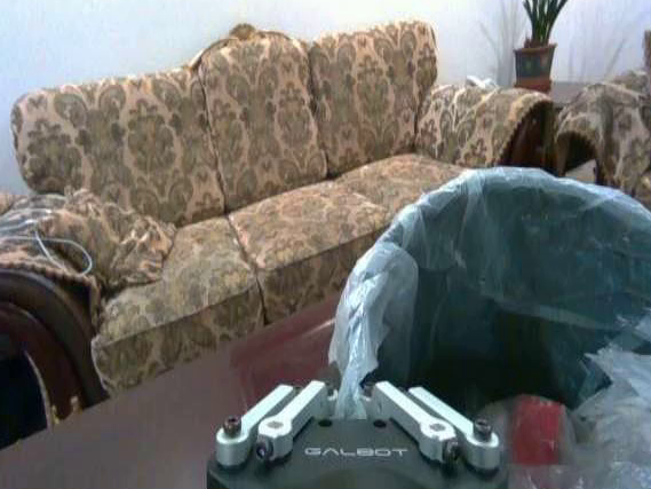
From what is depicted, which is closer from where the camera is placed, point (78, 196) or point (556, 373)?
point (556, 373)

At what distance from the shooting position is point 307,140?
1904 millimetres

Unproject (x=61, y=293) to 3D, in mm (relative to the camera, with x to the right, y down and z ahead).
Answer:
(-791, 110, 1104)

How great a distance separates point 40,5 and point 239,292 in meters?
1.365

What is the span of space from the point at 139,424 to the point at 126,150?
1.136m

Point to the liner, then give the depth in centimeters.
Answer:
(503, 274), 28.2 centimeters

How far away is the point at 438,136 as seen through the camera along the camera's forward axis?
1969 mm

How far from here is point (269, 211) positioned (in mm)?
1661

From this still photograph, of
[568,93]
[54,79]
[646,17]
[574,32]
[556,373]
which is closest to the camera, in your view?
[556,373]

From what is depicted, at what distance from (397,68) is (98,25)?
1.473 meters

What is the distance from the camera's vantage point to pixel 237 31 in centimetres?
189.4

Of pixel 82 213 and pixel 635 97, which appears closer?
pixel 82 213

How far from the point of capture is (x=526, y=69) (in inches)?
101.90

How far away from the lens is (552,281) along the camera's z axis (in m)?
0.273

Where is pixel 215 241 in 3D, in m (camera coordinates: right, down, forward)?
(-0.449, -0.012, 1.517)

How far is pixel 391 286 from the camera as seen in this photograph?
23.9cm

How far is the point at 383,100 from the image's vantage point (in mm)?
2014

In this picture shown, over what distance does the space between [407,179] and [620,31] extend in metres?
2.356
